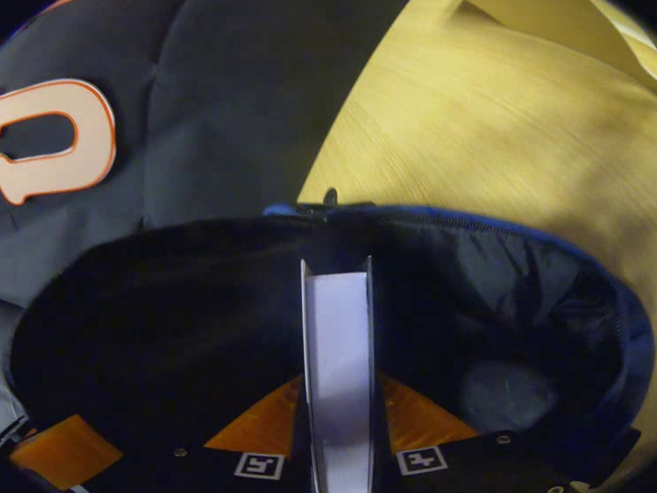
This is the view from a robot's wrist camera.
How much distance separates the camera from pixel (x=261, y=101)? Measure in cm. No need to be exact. 40
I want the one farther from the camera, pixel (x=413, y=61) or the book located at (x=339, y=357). pixel (x=413, y=61)
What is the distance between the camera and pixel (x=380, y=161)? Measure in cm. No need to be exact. 35
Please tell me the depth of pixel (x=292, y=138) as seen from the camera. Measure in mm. 487
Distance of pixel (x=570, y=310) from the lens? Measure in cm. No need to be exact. 13
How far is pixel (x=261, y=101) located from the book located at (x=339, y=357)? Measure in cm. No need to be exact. 44
